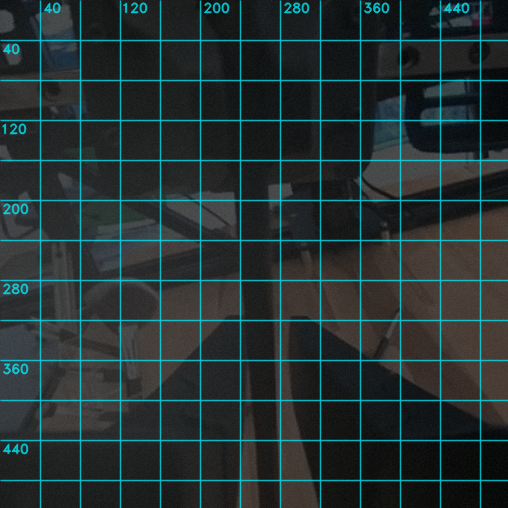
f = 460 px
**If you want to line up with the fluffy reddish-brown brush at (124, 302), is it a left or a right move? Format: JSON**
{"result": "left"}

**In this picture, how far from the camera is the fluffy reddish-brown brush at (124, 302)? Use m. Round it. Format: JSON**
{"result_m": 0.37}

